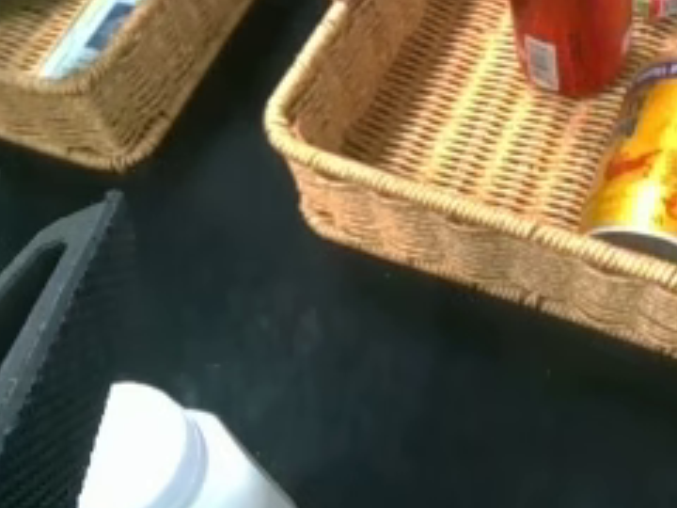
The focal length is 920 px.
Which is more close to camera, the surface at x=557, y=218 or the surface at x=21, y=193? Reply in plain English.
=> The surface at x=557, y=218 is in front.
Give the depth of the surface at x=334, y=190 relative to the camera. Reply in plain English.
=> About 404 mm.
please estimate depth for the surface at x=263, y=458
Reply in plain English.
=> 396 mm, roughly.
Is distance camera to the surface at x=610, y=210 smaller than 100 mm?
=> No
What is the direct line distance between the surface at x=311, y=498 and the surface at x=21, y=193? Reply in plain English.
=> Around 243 mm, point to point.
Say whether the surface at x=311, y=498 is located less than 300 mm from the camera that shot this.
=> No
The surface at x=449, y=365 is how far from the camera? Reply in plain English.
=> It's about 400 mm away.
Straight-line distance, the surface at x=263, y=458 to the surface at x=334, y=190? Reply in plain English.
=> Estimated: 120 mm.
